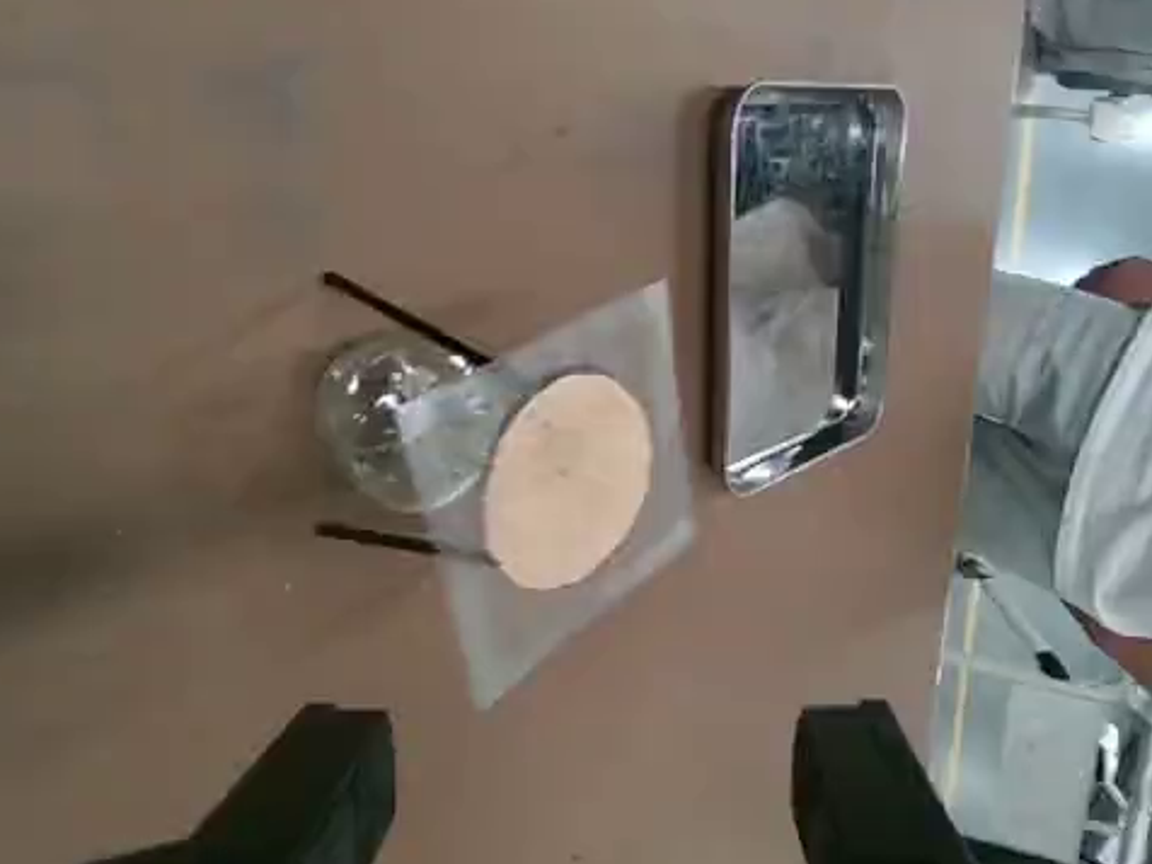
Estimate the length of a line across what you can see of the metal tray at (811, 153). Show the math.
Real span ≈ 26.4 cm
Edges: (809, 85), (809, 463)
Apparent span = 463 - 85 = 378 px
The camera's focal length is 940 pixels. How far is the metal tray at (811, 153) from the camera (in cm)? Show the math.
Distance from the camera = focal length * real span / apparent span = 940 * 26.4 / 378 = 65.7 cm
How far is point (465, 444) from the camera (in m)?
0.302
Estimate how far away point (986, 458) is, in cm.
114.5
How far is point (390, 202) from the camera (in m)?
0.407
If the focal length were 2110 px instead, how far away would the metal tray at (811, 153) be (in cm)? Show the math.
Distance from the camera = focal length * real span / apparent span = 2110 * 26.4 / 378 = 147.4 cm
